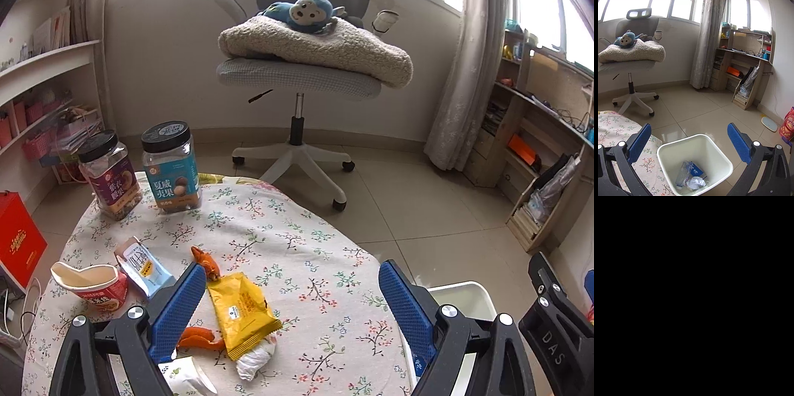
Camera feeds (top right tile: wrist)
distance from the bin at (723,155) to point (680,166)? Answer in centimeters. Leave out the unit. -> 26.3
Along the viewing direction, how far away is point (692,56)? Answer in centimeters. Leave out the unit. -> 143.4
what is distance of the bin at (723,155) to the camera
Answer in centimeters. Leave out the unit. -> 29.5
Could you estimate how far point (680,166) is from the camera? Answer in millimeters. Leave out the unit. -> 404
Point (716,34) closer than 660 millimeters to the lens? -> No
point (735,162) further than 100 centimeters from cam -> No
